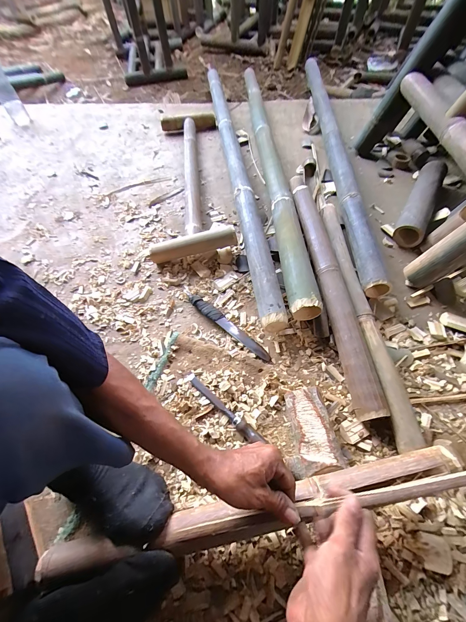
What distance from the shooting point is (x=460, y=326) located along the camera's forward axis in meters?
0.60

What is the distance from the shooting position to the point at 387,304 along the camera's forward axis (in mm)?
636

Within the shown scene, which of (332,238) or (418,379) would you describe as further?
(332,238)

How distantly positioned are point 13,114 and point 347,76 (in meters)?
1.88

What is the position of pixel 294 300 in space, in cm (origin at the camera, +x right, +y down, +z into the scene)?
(13.8, -2.5, 58.3)

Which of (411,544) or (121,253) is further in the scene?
(121,253)

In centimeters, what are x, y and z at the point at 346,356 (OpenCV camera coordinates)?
(23.2, 9.2, 52.9)

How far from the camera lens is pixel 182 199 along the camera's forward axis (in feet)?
2.94

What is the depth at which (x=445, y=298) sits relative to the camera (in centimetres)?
64.3

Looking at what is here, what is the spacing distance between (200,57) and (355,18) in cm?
115.6

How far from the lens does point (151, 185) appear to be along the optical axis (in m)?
0.94

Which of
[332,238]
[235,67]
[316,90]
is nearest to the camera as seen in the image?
[332,238]

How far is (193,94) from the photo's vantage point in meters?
1.75

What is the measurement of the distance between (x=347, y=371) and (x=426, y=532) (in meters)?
0.27

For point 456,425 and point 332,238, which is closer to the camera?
point 456,425

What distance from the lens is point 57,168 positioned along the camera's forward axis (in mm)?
1028

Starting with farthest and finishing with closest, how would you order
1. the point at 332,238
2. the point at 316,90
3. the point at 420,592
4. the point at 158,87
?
the point at 158,87 > the point at 316,90 > the point at 332,238 > the point at 420,592

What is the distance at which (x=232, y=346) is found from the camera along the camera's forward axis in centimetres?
60.5

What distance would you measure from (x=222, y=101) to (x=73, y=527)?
1431 millimetres

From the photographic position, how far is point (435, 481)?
0.29 m

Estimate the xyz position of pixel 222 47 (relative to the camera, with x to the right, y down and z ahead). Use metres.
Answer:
(-0.072, -1.863, 1.836)

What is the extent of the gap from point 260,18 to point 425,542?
109.25 inches

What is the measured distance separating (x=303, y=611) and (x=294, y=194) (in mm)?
835
